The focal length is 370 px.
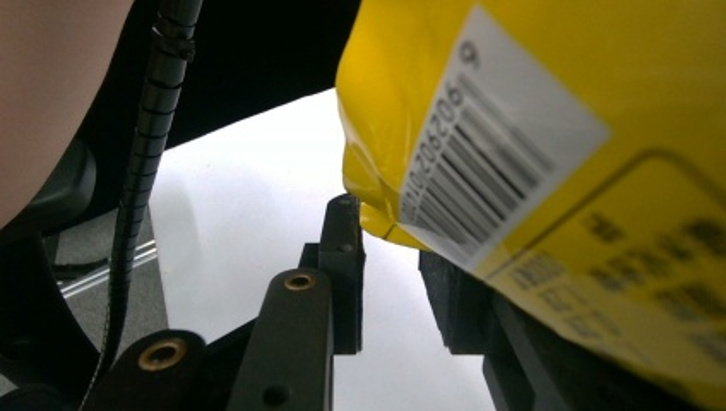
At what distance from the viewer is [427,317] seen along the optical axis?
227mm

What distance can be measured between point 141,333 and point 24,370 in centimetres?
87.7

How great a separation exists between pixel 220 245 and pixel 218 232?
0.050ft

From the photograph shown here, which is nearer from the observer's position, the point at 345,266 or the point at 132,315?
the point at 345,266

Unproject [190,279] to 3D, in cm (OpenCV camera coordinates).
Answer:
(-12.6, 5.4, 27.4)

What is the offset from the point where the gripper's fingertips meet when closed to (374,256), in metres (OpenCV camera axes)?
(0.000, 0.027, 0.152)

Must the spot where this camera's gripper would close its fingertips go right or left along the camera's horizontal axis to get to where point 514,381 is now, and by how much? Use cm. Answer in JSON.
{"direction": "right", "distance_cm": 2.2}

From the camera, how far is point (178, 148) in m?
0.387

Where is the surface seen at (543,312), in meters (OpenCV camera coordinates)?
(0.030, 0.017, 0.061)

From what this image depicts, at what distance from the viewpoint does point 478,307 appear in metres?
0.084

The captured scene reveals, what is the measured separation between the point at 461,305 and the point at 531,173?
4.6cm

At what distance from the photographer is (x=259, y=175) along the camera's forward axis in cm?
33.9

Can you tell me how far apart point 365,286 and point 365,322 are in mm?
25

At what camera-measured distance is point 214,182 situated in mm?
343

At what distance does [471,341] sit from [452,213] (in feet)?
0.128

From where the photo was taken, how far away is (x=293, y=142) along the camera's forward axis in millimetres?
363

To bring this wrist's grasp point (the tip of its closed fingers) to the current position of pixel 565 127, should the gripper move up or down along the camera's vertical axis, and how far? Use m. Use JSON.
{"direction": "up", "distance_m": 0.019}

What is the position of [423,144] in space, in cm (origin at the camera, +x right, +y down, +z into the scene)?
(1.0, -1.0, 6.2)

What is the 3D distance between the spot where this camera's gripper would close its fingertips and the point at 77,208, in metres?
0.219

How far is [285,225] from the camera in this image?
0.295 meters

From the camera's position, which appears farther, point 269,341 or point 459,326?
point 459,326

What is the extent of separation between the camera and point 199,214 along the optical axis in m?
0.318

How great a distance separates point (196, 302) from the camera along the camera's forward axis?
26.0 centimetres

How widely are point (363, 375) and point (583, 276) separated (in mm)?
174

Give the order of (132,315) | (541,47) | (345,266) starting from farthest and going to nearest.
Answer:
1. (132,315)
2. (345,266)
3. (541,47)

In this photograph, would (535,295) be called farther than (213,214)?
No

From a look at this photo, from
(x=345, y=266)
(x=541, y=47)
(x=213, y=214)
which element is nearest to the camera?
(x=541, y=47)
